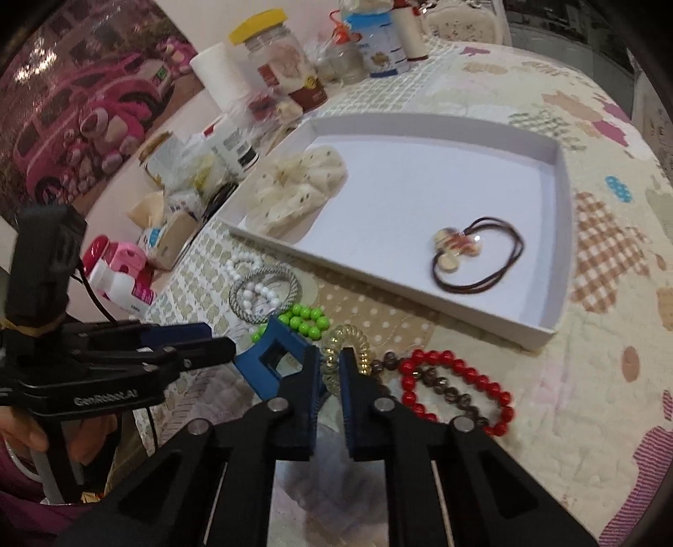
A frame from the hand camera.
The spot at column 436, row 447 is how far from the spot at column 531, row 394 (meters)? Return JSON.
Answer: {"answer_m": 0.104}
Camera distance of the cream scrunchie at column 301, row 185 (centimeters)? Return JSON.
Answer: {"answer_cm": 24.3}
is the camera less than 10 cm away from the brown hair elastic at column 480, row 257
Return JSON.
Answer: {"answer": false}
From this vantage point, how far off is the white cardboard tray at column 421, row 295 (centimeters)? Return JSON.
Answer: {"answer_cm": 14.3}
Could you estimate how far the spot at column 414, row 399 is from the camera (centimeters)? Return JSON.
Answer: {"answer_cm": 12.8}
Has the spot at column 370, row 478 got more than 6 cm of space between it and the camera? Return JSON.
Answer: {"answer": true}
